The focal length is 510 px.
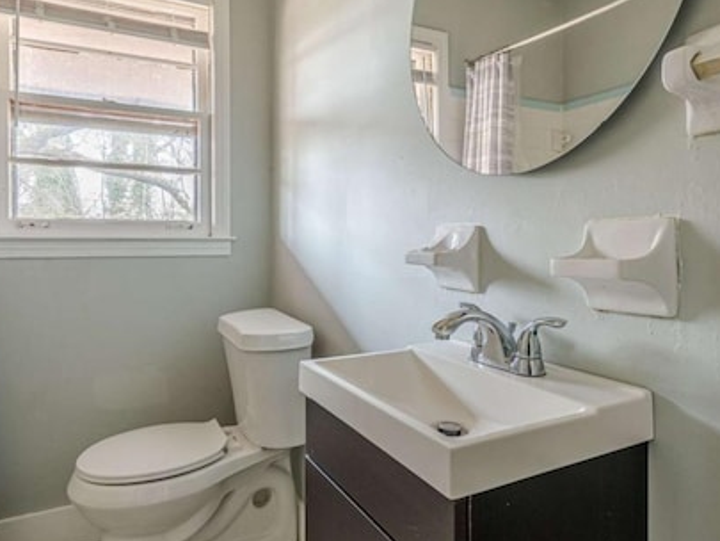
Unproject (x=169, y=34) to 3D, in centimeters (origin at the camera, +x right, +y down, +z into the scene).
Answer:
(-78, -97, 205)

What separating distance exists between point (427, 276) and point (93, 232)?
4.52 ft

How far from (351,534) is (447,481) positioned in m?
0.34

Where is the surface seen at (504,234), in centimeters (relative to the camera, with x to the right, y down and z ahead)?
(29, -8, 102)

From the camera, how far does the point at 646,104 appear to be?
74cm

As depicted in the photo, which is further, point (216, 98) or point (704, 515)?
point (216, 98)

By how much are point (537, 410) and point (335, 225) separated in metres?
1.01

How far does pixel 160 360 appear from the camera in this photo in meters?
2.06

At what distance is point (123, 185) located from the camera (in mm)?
2011

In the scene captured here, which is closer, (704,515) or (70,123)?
(704,515)

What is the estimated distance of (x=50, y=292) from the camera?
6.19 feet

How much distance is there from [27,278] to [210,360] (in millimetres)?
727

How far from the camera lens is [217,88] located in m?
2.10

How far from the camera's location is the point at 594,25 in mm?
827

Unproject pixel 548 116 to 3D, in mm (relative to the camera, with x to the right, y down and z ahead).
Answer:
(345, -282, 900)

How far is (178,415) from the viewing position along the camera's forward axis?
2102 mm

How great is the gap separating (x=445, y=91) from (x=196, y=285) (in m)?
1.37

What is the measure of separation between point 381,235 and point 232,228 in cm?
95

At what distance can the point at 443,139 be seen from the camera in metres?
1.15

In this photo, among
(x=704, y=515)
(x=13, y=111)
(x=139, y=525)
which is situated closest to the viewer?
(x=704, y=515)

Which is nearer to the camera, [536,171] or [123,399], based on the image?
[536,171]

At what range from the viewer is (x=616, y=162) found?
31.0 inches

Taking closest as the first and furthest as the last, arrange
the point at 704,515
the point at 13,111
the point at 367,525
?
the point at 704,515 → the point at 367,525 → the point at 13,111
